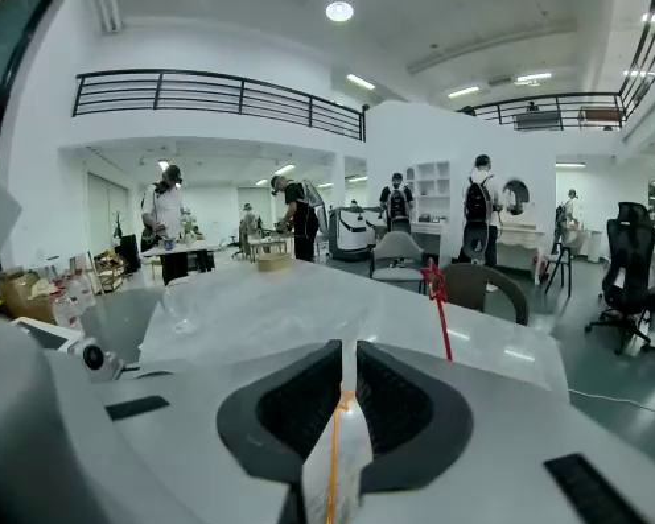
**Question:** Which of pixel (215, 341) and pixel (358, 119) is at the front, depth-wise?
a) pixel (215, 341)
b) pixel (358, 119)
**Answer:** a

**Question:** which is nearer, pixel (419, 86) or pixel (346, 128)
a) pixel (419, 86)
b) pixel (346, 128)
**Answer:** b

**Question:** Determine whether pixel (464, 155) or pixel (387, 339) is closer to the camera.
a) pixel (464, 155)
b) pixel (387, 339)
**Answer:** b

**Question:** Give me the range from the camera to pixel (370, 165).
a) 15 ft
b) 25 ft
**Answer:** a

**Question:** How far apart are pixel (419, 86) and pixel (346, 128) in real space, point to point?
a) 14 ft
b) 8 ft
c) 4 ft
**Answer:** a

